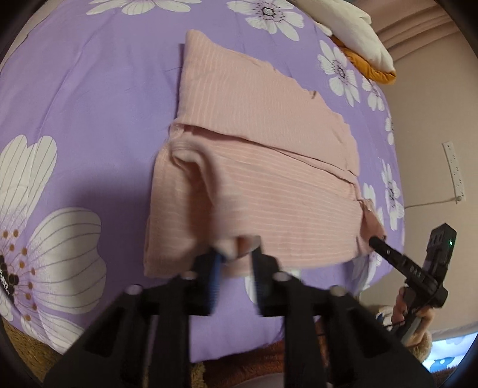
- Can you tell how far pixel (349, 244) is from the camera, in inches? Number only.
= 8.8
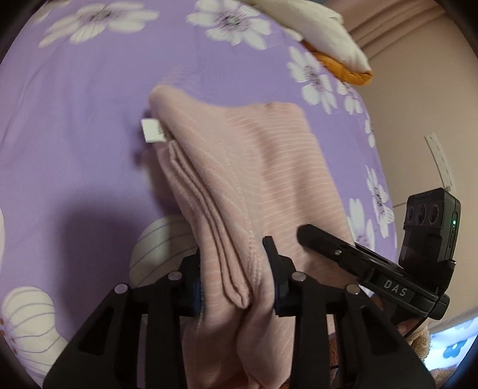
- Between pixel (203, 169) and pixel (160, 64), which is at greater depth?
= pixel (160, 64)
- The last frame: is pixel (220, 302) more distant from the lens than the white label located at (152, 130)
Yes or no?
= No
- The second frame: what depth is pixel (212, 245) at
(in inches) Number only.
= 3.4
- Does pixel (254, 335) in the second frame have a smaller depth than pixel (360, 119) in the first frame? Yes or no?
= Yes
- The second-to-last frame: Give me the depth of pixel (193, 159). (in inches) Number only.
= 4.9
